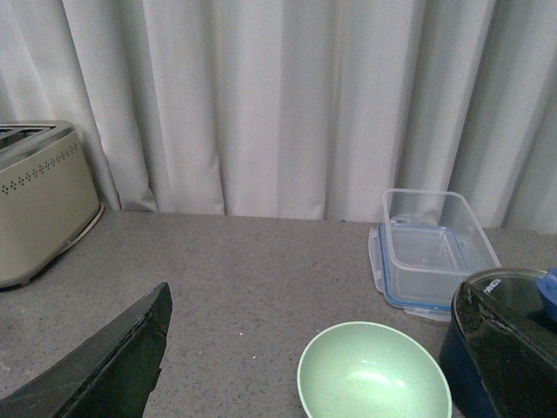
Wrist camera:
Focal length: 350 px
- planar fingertip move to the green bowl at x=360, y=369: right: 8 cm, down: 25 cm
- axial distance tip to the green bowl: 16 cm
